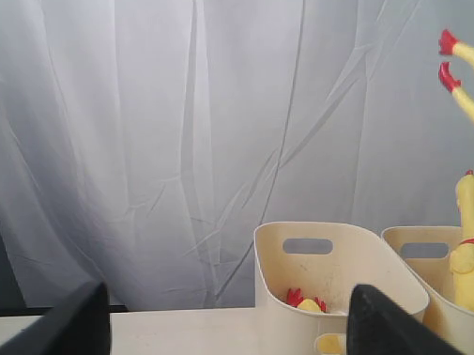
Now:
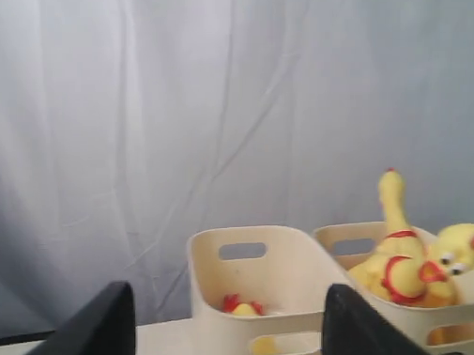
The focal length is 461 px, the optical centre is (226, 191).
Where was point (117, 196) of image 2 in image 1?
[185, 183]
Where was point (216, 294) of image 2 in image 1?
[280, 286]
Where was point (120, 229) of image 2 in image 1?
[185, 215]
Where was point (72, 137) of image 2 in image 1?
[146, 123]
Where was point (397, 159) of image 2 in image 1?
out of view
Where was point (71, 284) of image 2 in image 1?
[136, 264]
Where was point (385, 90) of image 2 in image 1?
[469, 88]
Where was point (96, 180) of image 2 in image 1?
[165, 166]
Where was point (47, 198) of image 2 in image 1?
[119, 180]
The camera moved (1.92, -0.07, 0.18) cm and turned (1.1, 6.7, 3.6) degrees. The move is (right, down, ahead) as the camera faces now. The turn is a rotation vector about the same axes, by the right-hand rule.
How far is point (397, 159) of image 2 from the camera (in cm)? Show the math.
Same point in image 1: out of view, so can't triangulate
Depth by eye ≈ 89.1 cm
